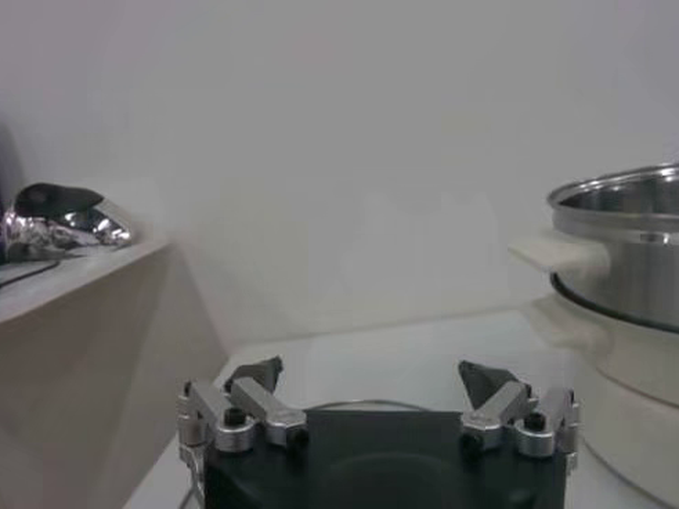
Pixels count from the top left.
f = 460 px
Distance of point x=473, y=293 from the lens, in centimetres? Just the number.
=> 72.1
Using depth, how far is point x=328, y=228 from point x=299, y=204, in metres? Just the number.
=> 0.061
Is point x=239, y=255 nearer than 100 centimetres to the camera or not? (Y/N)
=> Y
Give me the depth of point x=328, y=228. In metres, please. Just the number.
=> 0.730
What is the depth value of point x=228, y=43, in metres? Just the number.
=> 0.691
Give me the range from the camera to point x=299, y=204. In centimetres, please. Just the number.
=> 72.8
